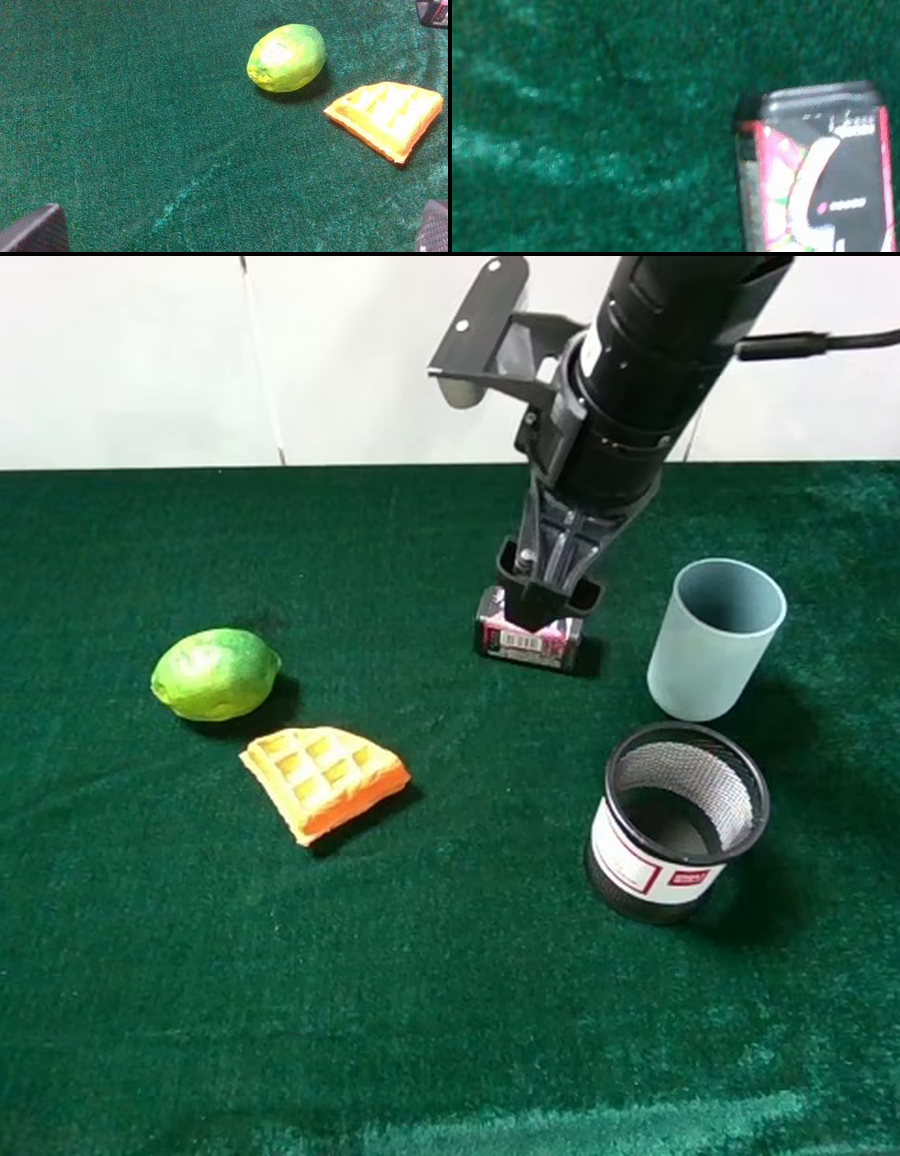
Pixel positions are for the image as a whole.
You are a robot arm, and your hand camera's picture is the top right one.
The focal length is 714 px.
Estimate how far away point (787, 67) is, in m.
0.252
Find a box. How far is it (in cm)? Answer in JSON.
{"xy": [824, 217], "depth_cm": 21.6}
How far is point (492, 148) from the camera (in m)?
0.234
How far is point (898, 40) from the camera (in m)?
0.259
